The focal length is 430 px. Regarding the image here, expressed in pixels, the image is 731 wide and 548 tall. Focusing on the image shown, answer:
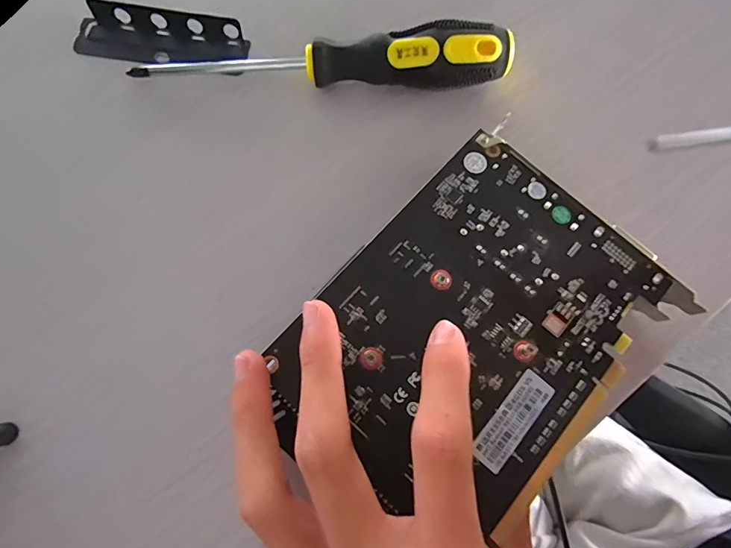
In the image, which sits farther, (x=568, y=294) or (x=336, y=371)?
(x=568, y=294)

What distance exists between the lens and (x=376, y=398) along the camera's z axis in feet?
0.532

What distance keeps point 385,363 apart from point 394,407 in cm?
1.7

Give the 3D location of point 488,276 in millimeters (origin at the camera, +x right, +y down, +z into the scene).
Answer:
(51, 1, 178)

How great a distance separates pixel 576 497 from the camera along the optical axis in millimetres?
344

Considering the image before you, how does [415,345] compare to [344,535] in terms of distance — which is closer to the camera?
[344,535]

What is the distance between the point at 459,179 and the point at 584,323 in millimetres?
79

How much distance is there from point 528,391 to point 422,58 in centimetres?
16.6

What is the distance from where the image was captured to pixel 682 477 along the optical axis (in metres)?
0.367

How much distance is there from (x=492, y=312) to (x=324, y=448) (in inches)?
3.38

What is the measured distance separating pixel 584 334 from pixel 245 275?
6.43 inches

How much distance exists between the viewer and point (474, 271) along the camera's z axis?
178 mm

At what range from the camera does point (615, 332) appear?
17.6 centimetres

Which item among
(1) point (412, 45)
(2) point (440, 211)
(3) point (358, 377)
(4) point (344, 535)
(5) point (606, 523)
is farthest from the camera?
(5) point (606, 523)

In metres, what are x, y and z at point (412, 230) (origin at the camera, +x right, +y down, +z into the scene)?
(0.020, -0.019, 0.181)

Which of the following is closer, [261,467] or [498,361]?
[261,467]

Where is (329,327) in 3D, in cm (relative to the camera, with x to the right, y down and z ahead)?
(-1.3, 1.9, 15.5)

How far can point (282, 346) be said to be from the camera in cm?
16.6

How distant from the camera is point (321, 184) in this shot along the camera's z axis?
23.8cm

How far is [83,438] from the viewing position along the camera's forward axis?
0.193 metres

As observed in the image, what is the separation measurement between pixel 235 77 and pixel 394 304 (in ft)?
0.520

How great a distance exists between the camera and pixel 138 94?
0.228 meters

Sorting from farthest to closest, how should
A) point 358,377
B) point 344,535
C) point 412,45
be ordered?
1. point 412,45
2. point 358,377
3. point 344,535
